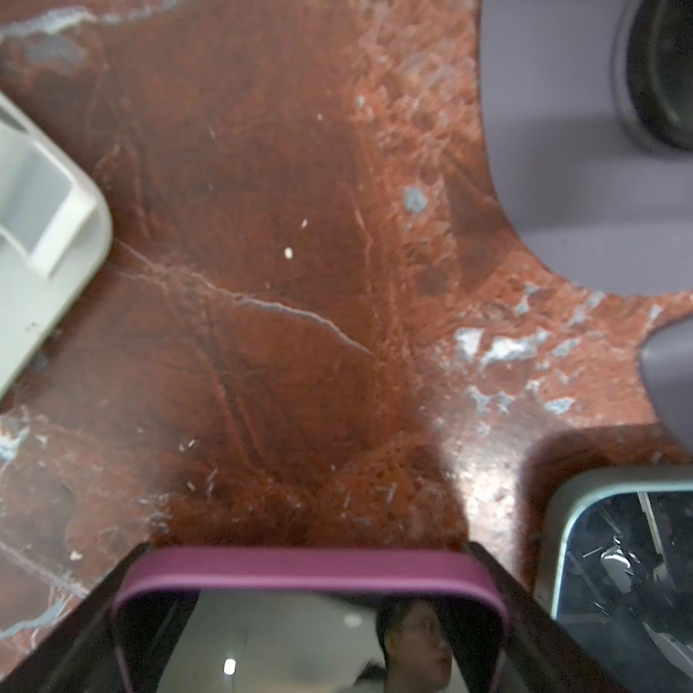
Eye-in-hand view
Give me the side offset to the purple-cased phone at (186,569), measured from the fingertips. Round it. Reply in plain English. 2 centimetres left, approximately.
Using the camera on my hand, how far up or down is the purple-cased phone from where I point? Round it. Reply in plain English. Estimate: 2 centimetres up.
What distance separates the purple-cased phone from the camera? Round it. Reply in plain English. The camera is 7 centimetres from the purple-cased phone.
